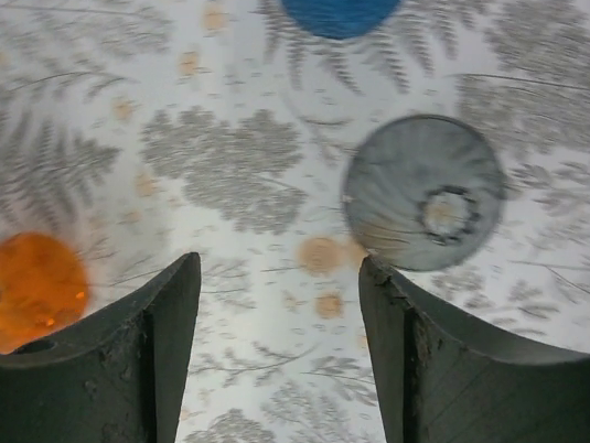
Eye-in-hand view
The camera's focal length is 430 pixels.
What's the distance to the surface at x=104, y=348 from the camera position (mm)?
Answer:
About 74 millimeters
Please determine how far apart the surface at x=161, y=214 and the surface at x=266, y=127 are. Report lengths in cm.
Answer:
About 10.4 centimeters
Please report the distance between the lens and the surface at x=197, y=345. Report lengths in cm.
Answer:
About 34.3 centimeters
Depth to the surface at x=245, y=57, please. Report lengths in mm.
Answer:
About 300 millimeters
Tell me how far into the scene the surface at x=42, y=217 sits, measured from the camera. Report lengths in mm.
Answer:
About 341 millimeters
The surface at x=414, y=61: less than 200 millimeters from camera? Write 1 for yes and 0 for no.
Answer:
0
